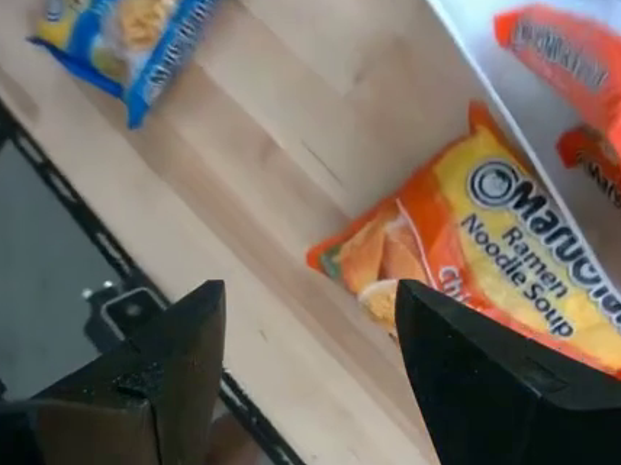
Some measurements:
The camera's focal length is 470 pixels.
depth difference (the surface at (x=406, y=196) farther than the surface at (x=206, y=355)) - 154mm
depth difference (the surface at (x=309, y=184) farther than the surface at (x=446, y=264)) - 51mm
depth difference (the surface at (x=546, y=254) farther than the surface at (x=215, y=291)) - 118mm
